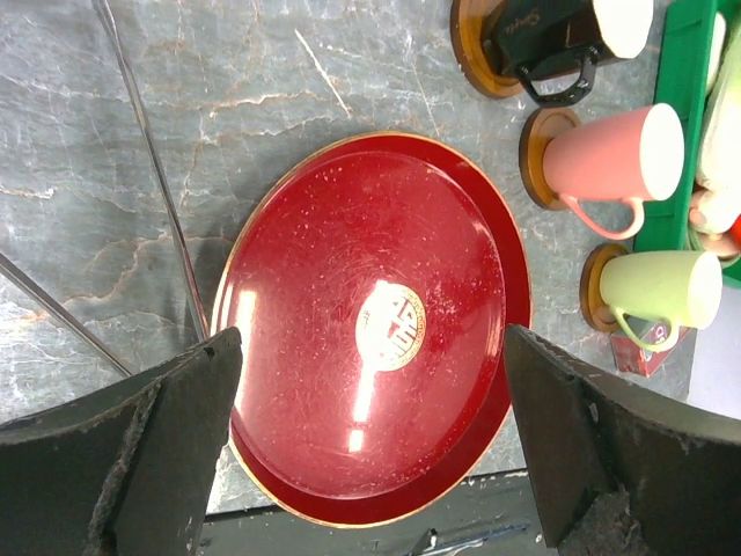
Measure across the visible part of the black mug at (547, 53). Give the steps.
Actual size ~ 12.1 cm
Endpoints: (485, 53), (638, 53)
Apparent size = 638 - 485 = 153 px
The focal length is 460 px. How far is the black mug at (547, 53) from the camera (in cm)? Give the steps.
Depth = focal length * actual size / apparent size = 460 * 12.1 / 153 = 36.4 cm
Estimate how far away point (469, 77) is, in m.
0.401
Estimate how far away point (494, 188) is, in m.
0.394
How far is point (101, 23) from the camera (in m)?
0.246
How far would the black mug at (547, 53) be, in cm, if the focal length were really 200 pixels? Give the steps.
Depth = focal length * actual size / apparent size = 200 * 12.1 / 153 = 15.8 cm
